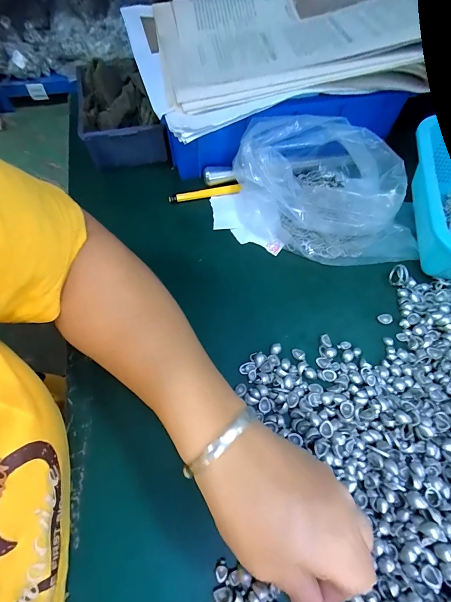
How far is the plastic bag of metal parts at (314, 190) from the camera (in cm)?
32.9
